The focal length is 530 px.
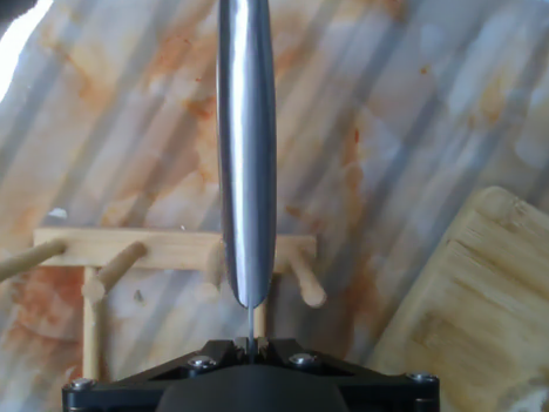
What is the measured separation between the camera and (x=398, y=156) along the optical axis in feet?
1.02

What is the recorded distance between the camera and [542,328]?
12.09 inches

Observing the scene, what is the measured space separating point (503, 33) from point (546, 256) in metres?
0.13

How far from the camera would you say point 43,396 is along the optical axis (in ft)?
1.02

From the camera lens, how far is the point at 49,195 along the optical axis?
0.989ft

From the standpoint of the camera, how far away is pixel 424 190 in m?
0.31

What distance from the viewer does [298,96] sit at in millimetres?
305

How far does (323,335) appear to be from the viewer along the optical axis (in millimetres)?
318

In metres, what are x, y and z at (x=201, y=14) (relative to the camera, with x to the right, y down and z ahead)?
(-0.041, -0.108, 0.298)

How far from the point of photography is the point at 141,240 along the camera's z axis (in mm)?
293

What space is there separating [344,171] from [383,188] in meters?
0.03

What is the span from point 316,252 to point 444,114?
4.32 inches

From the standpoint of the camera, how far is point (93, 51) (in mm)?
296

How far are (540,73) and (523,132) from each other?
35mm

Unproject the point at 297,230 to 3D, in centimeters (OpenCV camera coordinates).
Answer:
(1.3, 1.4, 31.2)

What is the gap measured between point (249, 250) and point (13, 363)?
0.741 ft

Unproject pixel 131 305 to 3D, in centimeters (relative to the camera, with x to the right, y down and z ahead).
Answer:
(-8.3, 5.8, 30.9)

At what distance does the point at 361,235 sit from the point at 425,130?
0.233ft
